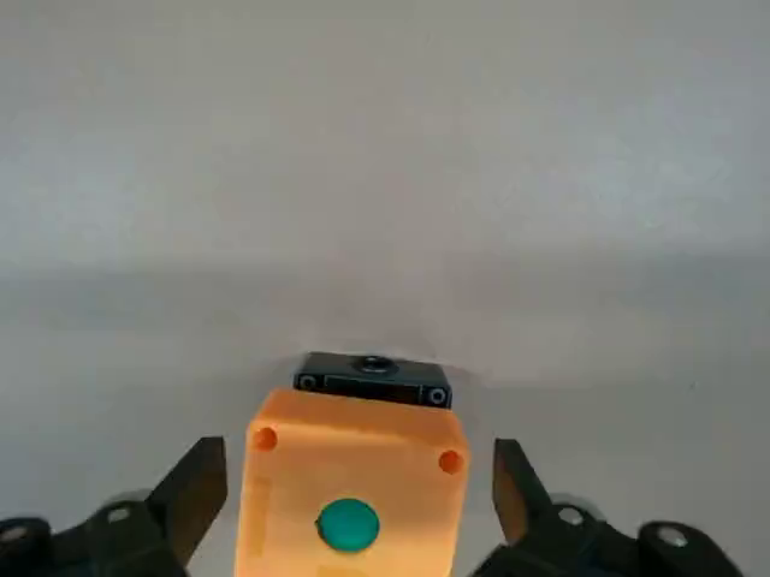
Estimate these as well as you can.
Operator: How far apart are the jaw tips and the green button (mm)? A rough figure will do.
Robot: 28 millimetres
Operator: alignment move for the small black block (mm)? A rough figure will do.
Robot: right: 1 millimetre, then up: 8 millimetres
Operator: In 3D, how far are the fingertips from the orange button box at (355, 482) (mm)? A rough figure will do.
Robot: 12 millimetres
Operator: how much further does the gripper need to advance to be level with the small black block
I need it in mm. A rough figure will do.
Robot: 49 millimetres
